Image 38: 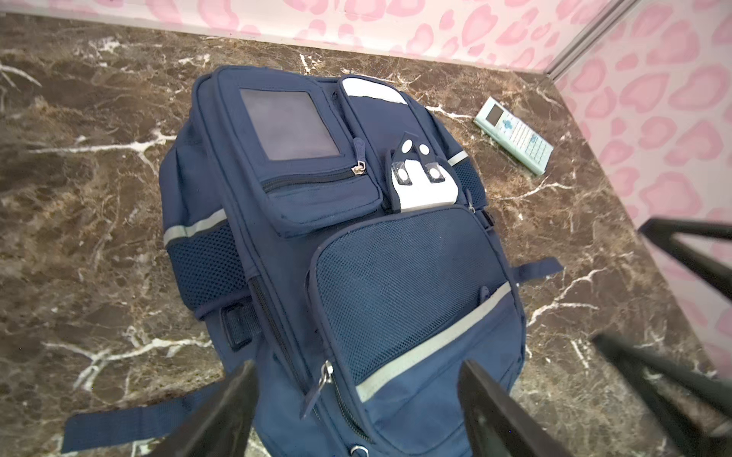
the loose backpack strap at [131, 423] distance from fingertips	25.9cm
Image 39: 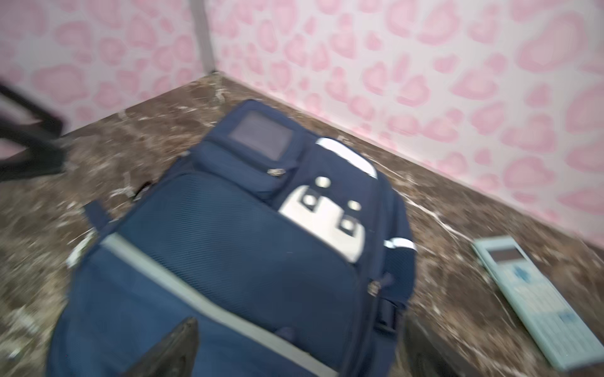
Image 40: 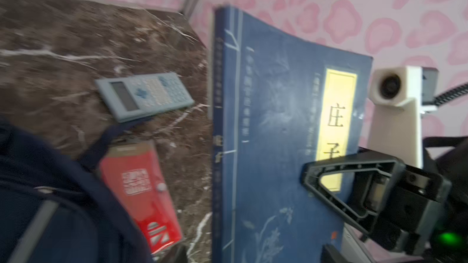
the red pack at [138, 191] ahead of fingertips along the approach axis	17.4cm
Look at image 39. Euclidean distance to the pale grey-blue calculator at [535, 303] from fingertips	41.2cm
